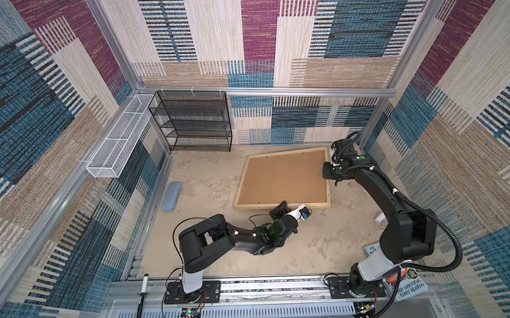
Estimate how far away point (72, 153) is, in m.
0.620
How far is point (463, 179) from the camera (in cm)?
64.8
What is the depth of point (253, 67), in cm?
90.1
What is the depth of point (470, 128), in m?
0.626
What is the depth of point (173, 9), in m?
0.723
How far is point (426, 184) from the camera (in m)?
0.794
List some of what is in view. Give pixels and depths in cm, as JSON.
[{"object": "white wire mesh basket", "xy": [107, 161], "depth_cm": 71.1}, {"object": "black wire mesh shelf", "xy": [190, 120], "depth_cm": 112.1}, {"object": "aluminium base rail", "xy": [250, 298], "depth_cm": 73.6}]
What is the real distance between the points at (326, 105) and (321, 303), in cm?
90.5
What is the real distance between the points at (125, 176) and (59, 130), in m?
0.322
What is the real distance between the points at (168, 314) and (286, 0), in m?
1.184
